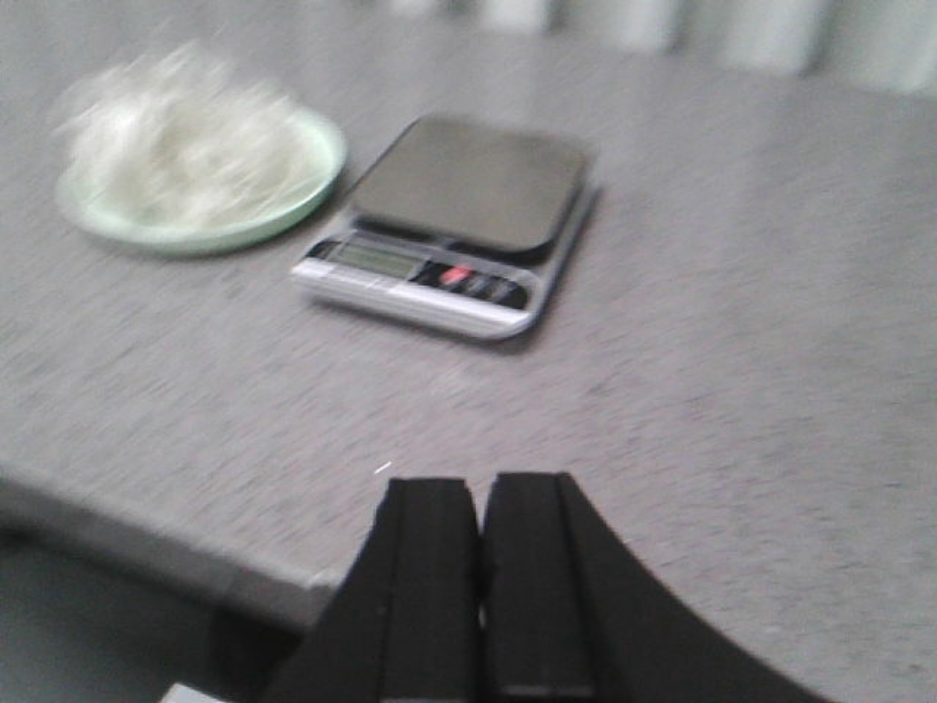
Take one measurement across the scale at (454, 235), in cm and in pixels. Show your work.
Physical span ≈ 14.2 cm
Edge pixels: (349, 196), (568, 250)
Span in the image = √((568 − 349)² + (250 − 196)²) = 226 px
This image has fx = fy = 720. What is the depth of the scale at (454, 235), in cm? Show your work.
Distance = focal length × physical span / span in the image = 720 × 14.2 / 226 = 45.2 cm
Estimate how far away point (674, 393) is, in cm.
38.7
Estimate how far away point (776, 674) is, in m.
0.069
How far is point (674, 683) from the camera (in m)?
0.068
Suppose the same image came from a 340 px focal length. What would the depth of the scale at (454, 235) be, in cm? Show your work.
Distance = focal length × physical span / span in the image = 340 × 14.2 / 226 = 21.4 cm
